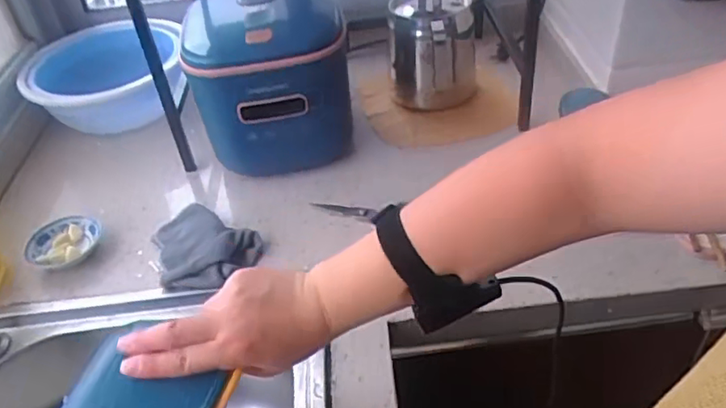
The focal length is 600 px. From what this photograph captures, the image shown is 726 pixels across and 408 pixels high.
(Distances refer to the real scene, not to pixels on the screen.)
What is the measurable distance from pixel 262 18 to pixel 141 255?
384mm

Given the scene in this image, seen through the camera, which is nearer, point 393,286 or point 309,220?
point 393,286

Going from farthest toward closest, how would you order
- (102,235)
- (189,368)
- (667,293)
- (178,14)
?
(178,14) → (102,235) → (667,293) → (189,368)

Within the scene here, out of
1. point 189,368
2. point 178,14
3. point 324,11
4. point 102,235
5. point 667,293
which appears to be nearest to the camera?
point 189,368

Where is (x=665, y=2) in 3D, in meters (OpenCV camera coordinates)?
(0.423, -0.282, 0.837)

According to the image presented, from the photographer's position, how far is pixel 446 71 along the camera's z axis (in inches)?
40.67

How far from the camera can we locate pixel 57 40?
3.551ft

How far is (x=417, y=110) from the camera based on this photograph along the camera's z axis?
978mm

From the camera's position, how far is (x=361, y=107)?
1.025 meters

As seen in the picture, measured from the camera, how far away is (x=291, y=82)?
2.525 ft

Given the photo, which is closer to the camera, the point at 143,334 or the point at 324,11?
the point at 143,334

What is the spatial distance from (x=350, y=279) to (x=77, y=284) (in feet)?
1.550

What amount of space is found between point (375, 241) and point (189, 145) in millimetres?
565

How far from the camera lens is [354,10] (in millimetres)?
1166

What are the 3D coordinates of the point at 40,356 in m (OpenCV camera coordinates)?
(-0.380, 0.180, 0.707)

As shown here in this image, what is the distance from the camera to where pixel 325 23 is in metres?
1.007

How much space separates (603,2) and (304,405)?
885 mm

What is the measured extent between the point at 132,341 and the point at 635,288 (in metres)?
0.537

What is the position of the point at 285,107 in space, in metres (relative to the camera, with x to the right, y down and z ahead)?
(-0.102, -0.127, 0.792)

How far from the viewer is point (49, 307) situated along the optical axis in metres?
0.725

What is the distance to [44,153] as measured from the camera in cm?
108.7

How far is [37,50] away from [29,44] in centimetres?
1.5

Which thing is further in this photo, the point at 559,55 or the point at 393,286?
the point at 559,55
